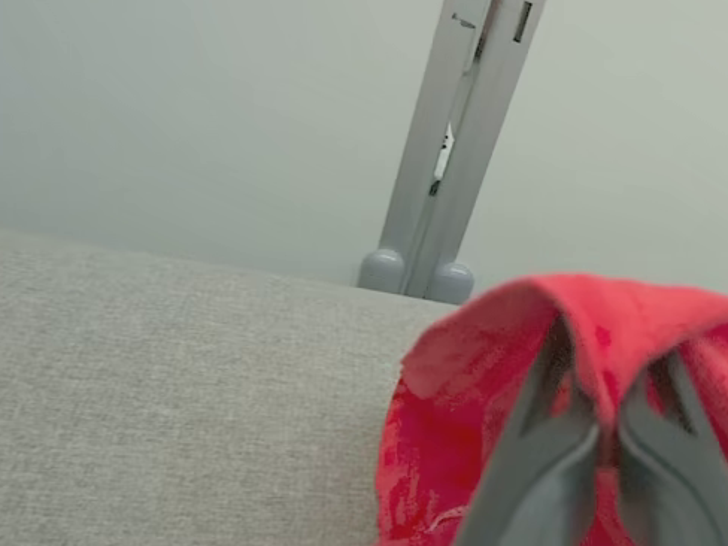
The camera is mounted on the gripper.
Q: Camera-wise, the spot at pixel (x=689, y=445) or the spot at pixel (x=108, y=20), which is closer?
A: The spot at pixel (x=689, y=445) is in front.
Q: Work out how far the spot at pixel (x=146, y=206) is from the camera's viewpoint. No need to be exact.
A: It's roughly 0.71 metres from the lens.
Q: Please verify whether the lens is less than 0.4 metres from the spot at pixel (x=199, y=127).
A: No
